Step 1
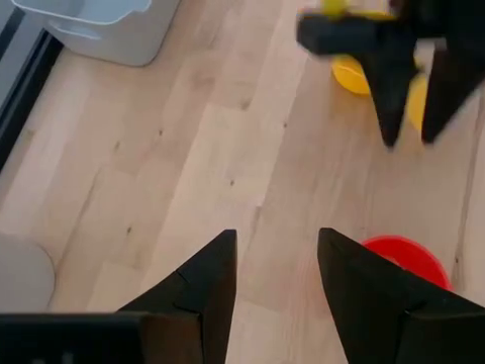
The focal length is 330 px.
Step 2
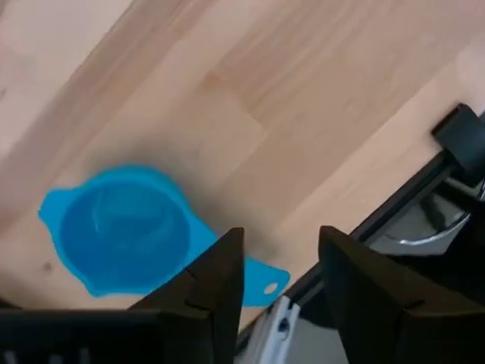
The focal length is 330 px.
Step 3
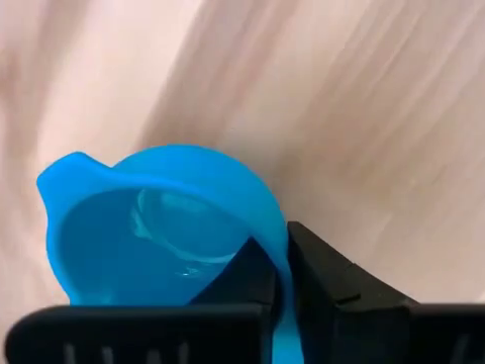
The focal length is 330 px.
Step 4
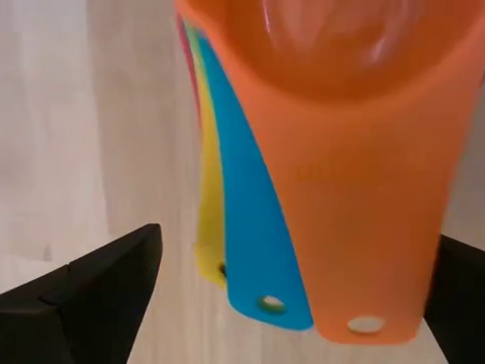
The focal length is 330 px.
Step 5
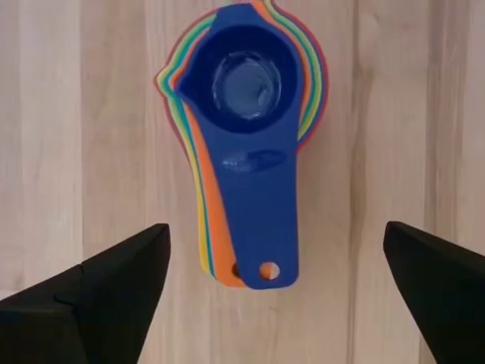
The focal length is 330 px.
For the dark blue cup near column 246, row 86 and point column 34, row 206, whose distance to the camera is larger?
point column 34, row 206

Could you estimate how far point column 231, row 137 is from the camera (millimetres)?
146

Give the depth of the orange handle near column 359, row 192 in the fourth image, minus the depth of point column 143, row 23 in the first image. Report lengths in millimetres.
-273

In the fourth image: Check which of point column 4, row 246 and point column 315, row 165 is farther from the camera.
point column 4, row 246

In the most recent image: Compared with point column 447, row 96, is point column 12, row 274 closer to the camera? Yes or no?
no

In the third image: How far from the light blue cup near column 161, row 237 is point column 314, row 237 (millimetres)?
60

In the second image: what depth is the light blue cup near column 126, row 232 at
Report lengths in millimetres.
187

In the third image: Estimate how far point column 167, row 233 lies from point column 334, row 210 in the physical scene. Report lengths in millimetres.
63

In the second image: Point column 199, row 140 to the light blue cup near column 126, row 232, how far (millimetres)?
67

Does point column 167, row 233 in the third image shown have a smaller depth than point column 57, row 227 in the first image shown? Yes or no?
yes

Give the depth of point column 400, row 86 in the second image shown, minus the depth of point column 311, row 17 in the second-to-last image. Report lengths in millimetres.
118

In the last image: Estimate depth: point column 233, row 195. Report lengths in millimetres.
150

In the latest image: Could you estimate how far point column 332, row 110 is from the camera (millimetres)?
213

